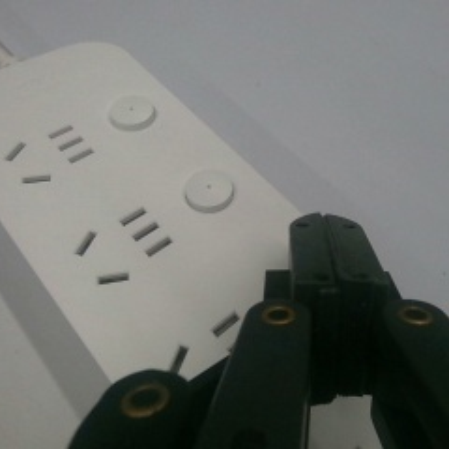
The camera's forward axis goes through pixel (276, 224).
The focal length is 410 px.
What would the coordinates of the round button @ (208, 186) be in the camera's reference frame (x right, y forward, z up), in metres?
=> [-0.020, 0.123, 0.011]
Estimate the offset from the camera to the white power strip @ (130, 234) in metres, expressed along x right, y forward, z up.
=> [-0.040, 0.112, -0.003]
